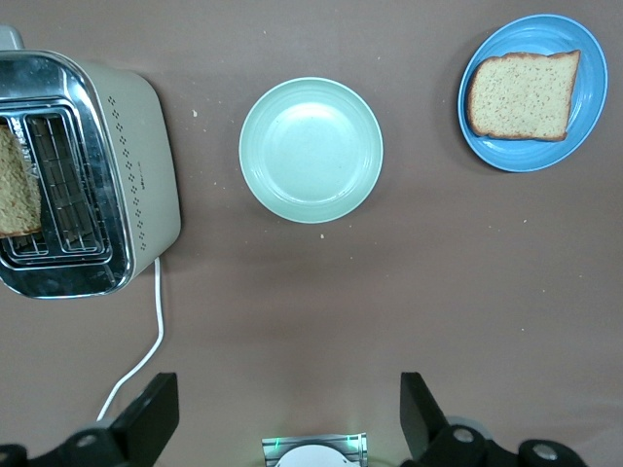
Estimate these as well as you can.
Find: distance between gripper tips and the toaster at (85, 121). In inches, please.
13.1 inches
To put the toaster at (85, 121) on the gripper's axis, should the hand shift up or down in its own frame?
up
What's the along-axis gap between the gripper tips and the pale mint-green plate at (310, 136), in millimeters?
386 millimeters
